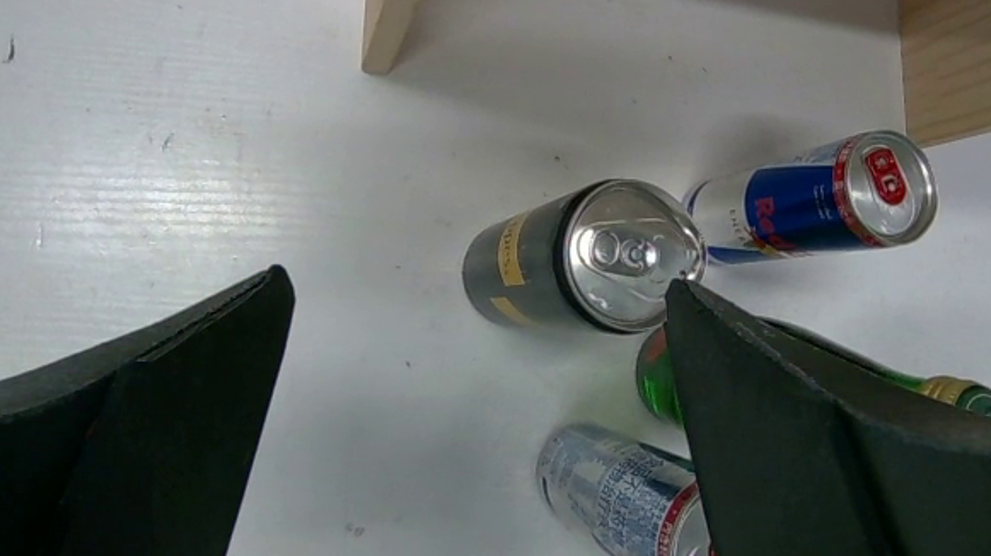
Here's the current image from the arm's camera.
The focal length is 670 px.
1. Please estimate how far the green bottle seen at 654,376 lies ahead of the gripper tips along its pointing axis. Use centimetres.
8.3 cm
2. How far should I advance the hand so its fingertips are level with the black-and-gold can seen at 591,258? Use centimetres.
5.4 cm
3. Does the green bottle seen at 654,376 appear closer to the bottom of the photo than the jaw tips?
Yes
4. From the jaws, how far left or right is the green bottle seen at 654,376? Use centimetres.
8.8 cm right
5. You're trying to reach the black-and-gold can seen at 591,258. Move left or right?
Right
